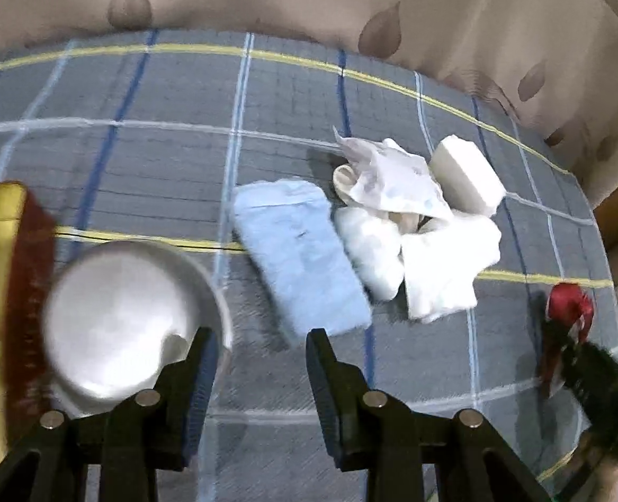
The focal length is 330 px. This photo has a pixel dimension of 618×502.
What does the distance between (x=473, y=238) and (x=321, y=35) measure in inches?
10.82

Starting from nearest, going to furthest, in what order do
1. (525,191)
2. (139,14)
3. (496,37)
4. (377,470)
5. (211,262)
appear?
1. (377,470)
2. (211,262)
3. (139,14)
4. (496,37)
5. (525,191)

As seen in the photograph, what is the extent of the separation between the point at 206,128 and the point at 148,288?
158 millimetres

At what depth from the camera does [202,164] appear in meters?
0.235

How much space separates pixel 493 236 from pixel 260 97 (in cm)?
24.2

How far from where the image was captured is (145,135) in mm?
230

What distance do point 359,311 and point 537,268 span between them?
0.271 meters

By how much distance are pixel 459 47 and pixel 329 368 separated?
1.362 feet

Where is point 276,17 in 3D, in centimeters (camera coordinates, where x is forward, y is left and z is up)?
(28.7, 2.6, 25.4)

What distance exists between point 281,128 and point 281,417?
9.02 inches

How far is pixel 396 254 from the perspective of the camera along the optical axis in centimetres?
21.5

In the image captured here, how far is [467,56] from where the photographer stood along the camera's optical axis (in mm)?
339

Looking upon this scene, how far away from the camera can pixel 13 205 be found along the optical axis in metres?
0.147

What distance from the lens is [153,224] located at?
205 mm

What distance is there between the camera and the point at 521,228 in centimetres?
33.0

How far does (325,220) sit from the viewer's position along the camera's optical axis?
0.216 metres

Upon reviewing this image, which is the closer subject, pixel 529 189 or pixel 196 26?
pixel 196 26

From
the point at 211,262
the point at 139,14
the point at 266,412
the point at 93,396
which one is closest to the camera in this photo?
the point at 93,396

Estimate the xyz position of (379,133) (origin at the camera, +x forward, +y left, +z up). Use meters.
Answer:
(0.308, -0.074, 0.117)

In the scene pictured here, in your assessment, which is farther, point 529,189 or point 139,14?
point 529,189

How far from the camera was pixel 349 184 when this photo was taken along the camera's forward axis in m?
0.247

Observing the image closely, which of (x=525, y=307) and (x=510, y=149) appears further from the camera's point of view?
(x=510, y=149)

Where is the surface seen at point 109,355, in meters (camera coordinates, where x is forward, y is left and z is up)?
(0.130, 0.095, -0.052)
